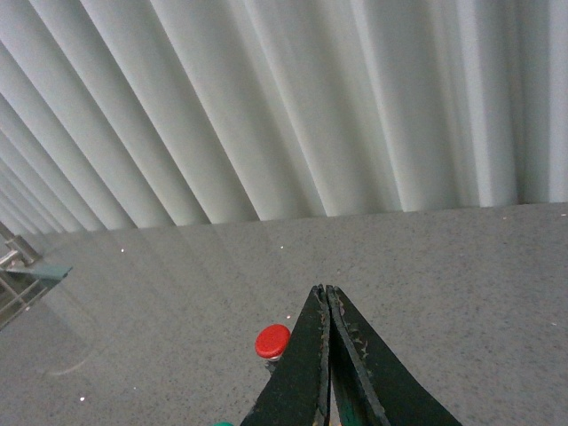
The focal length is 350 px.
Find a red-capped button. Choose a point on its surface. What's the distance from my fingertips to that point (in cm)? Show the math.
Where the fingertips would meet: pixel (312, 296), depth ≈ 10.0 cm
Red-capped button: pixel (272, 341), depth ≈ 33.9 cm
Forward = object depth - fingertip depth = 33.9 - 10.0 = 23.9 cm
Right of the fingertips ≈ -1.9 cm
Down from the fingertips ≈ 9.7 cm
Total distance = √(forward² + right² + down²) = √(23.9² + (-1.9)² + 9.7²) = 25.9 cm
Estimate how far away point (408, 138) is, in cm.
51.7
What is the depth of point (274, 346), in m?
0.333
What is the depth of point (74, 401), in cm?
49.7
